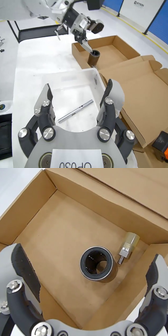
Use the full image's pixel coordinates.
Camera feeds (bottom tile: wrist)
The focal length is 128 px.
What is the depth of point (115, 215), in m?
0.235
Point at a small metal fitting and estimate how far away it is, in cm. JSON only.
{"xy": [127, 247], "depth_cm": 22.3}
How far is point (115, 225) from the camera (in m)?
0.262
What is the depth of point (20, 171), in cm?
150.1
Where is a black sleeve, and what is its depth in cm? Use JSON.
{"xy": [96, 267], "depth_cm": 24.6}
